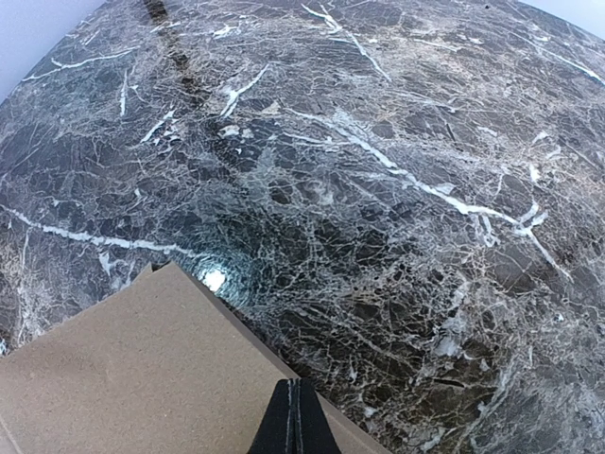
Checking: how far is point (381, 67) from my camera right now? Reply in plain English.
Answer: Roughly 24.3 cm.
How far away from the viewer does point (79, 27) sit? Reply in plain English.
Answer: Somewhere near 42.4 cm.
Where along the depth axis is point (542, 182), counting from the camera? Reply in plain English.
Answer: About 17.9 cm.
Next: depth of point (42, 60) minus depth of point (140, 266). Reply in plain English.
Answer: Just about 20.7 cm.
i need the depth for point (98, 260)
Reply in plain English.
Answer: 19.9 cm or so.
